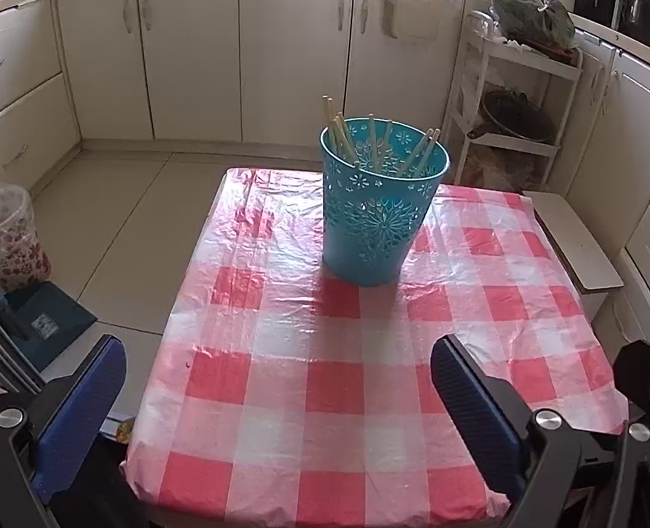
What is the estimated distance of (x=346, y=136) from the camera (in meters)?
0.404

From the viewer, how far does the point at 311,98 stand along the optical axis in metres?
1.243

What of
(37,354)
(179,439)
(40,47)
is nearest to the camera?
(179,439)

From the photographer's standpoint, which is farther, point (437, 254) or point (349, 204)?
point (437, 254)

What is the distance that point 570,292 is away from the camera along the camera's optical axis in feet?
1.520

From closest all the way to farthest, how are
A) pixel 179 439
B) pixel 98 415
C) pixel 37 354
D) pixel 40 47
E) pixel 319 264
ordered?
pixel 98 415
pixel 179 439
pixel 319 264
pixel 37 354
pixel 40 47

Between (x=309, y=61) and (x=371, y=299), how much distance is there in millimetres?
1011

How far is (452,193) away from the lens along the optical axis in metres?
0.599

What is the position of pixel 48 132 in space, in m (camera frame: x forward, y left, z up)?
(1.108, 1.056, 0.497)

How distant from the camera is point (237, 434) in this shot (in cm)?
29.9

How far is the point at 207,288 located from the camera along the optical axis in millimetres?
411

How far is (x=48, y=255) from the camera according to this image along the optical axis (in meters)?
0.961

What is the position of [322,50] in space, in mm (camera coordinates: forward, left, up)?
(1112, -8, 702)

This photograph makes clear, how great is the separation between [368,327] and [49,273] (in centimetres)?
98.6

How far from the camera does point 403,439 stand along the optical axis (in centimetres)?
31.4

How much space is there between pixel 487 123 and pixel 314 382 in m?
1.043

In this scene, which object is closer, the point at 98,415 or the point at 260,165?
the point at 98,415

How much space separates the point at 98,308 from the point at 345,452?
2.738ft

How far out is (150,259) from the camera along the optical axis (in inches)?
40.03

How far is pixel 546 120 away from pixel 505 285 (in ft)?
3.167

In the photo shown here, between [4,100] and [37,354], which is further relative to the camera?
[4,100]

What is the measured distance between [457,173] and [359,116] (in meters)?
0.405

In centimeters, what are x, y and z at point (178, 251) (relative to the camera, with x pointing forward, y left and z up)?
(105.2, 42.6, 3.3)
